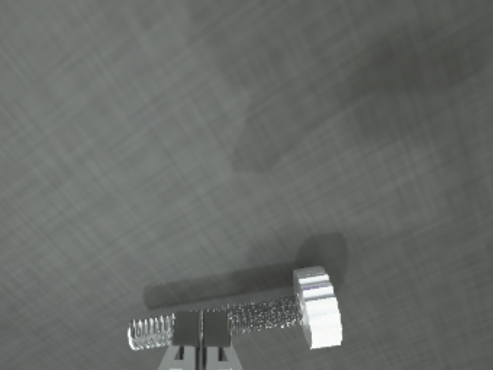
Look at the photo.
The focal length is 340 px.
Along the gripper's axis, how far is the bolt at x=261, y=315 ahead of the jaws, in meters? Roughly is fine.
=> I'd say 0.04 meters.
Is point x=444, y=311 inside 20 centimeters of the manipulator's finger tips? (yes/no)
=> yes
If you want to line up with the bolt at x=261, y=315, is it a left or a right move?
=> The answer is right.
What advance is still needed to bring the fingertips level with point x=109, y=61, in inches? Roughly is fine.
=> I'd say 3 inches.
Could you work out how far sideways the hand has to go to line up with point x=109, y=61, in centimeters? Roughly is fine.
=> Should be 4 centimeters left.
